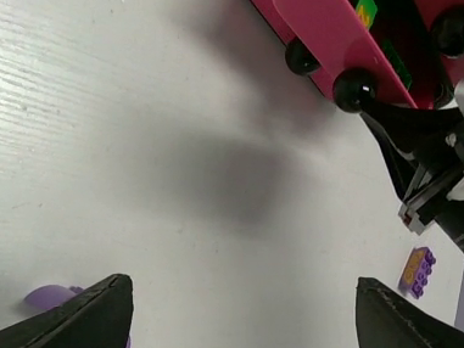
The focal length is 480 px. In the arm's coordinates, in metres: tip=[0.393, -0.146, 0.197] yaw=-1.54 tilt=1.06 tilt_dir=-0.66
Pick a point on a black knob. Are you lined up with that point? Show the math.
Black knob: at (456, 31)
Spot straight below the gripper: (13, 233)
Error right in the picture ~ 0.193 m
Error up in the picture ~ 0.116 m
Picture right, in the arm's axes = (cos(yaw), sin(yaw)) = (cos(-1.54), sin(-1.54)) = (0.031, -1.000)
Picture up, in the arm's axes = (-sin(yaw), cos(yaw)) = (1.000, 0.031)
Move = error right * picture right + error up * picture up = 0.193 * (0.031, -1.000) + 0.116 * (1.000, 0.031) = (0.122, -0.189) m
Goal = tip + move = (0.393, -0.146) + (0.122, -0.189) = (0.515, -0.335) m
Length of the move = sqrt(0.122**2 + (-0.189)**2) = 0.225 m
Lined up (within 0.02 m)? 0.225 >= 0.02, so no
